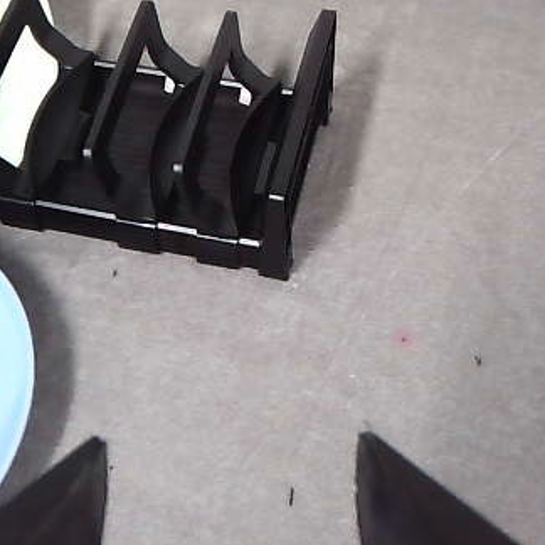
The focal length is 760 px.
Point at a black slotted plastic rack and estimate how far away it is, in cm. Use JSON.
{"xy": [164, 121], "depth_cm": 42.4}
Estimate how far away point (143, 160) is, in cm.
42.6
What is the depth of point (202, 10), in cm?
50.0
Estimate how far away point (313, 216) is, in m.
0.424
